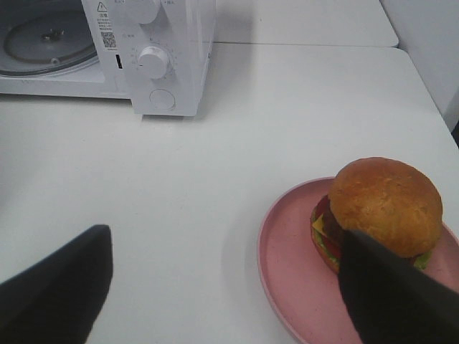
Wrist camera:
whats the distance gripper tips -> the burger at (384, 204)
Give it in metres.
0.182 m
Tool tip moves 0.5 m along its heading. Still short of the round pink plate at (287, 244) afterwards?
no
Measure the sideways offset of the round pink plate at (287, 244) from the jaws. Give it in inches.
right 2.5 in
